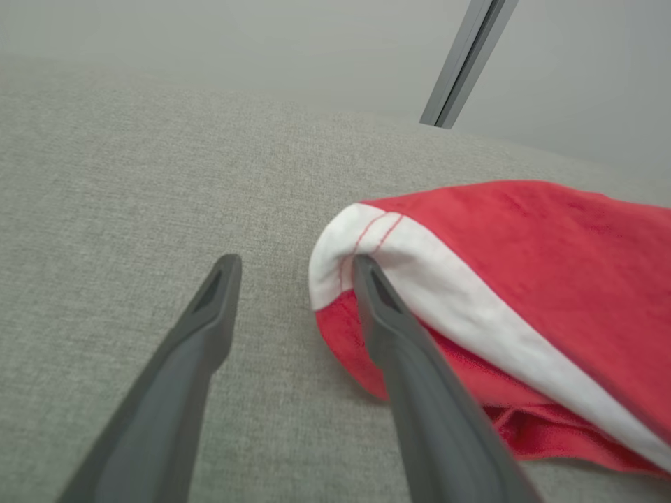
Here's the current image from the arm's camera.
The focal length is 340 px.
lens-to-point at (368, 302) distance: 0.088 m.
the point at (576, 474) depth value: 0.120 m.
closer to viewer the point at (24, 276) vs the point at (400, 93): The point at (24, 276).
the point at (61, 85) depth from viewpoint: 0.229 m.
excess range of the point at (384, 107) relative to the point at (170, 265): 0.455 m.
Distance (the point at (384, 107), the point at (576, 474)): 0.574 m.
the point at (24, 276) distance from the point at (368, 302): 0.131 m.
